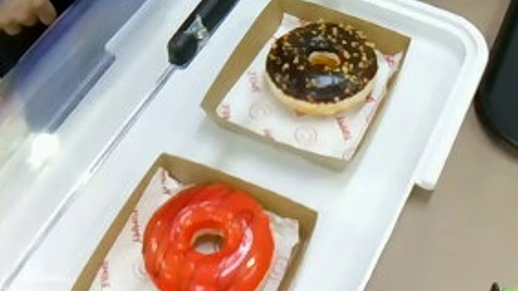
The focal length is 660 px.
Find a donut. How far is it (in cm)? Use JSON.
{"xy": [200, 279], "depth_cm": 43.1}
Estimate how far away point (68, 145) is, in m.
0.31
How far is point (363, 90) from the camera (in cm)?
53.2
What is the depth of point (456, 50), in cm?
57.4
